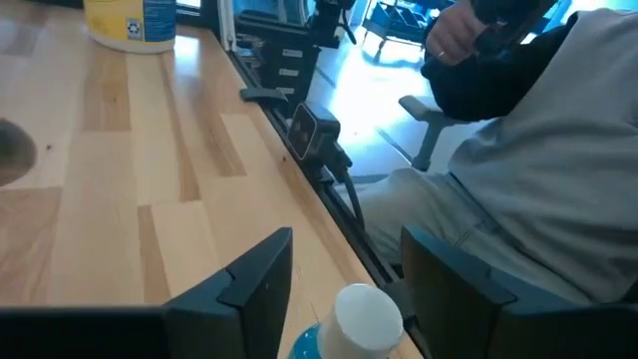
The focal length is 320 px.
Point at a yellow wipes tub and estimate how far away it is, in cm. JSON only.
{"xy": [132, 24], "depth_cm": 39.7}
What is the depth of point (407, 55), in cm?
473.9
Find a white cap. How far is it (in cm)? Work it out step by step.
Location: (362, 325)
Endpoints: (323, 321), (402, 321)
Apparent size = 402 - 323 = 79 px
Actual size: about 2.3 cm
Depth = focal length * actual size / apparent size = 320 * 2.3 / 79 = 9.3 cm
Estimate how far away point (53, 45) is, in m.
0.378
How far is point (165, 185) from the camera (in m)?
0.247
